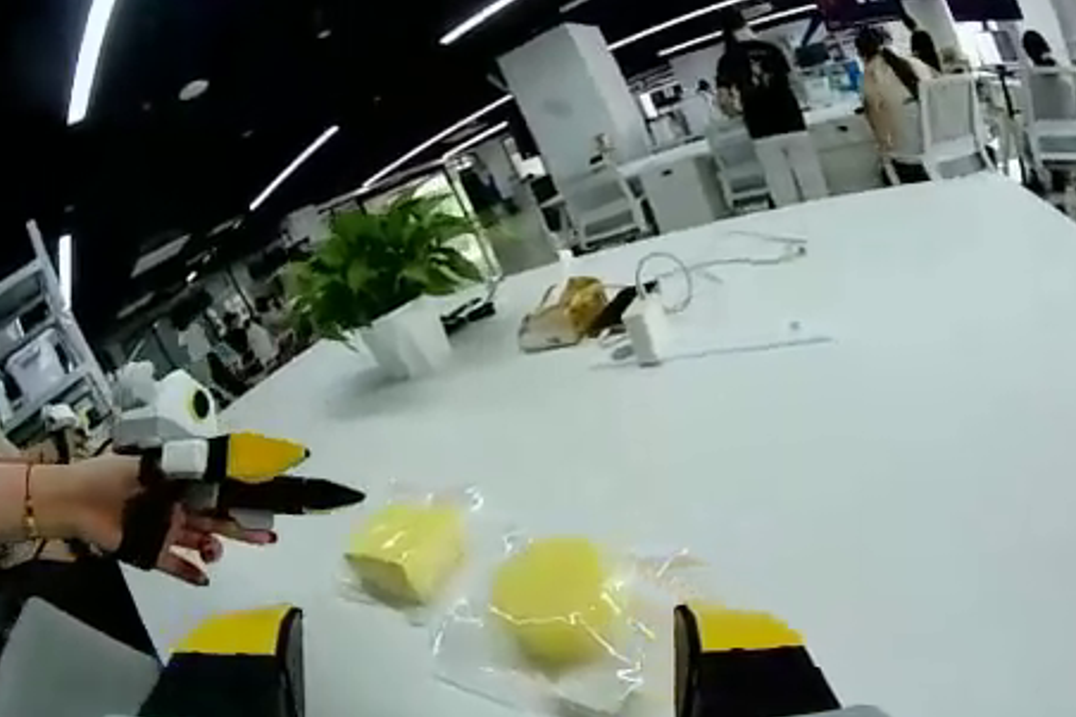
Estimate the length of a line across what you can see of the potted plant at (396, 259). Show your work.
Physical size ~ 29.3 cm
Opposite edges: (358, 338), (427, 196)
Size in pixels = sqrt((427 - 358)**2 + (338 - 196)**2) = 158 px
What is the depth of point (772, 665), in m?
0.069
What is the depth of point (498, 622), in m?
0.318
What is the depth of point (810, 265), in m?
0.579
